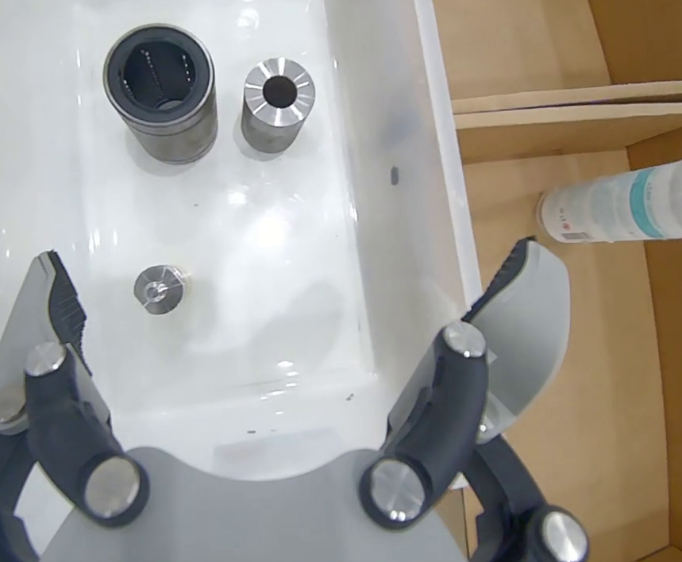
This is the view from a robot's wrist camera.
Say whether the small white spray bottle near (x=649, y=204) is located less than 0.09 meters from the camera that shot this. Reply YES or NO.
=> NO.
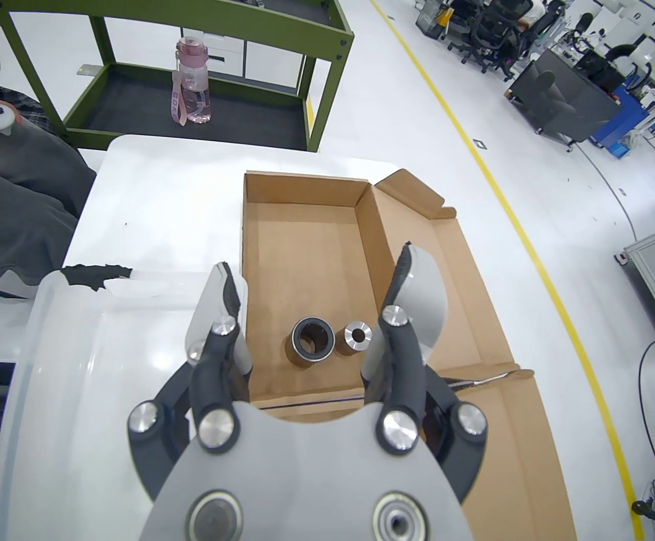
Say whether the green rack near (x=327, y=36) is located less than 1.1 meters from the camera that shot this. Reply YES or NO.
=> YES.
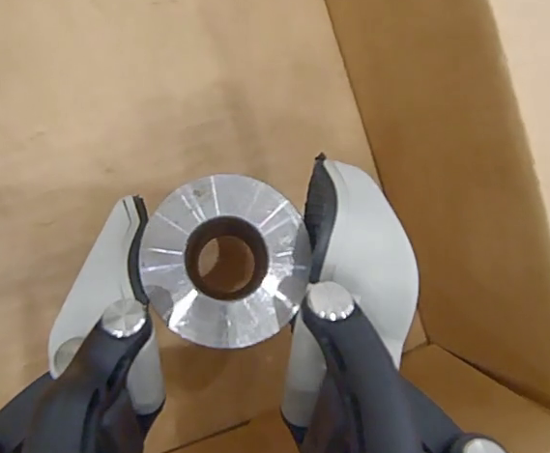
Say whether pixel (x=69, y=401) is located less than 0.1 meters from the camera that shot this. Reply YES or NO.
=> YES.
